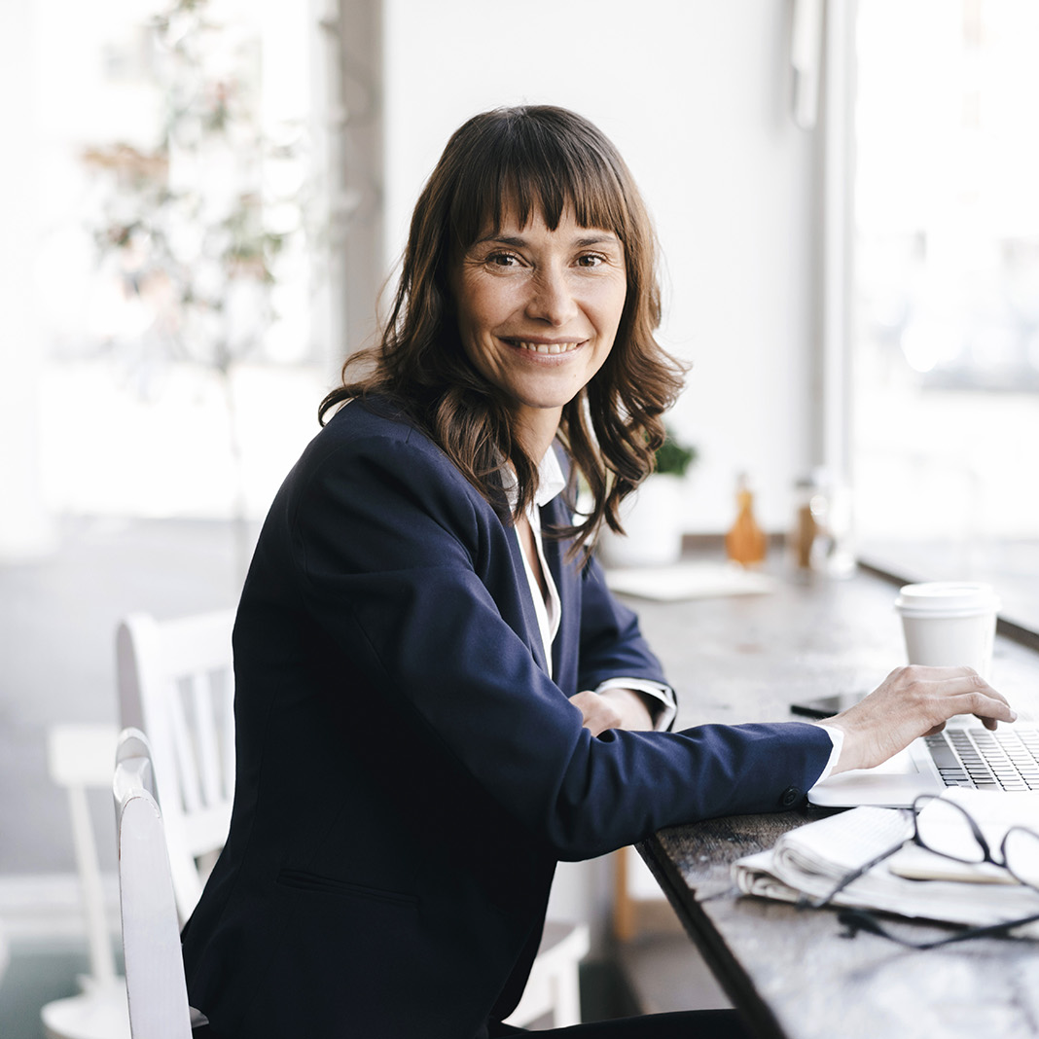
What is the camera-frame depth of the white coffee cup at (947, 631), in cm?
146.2
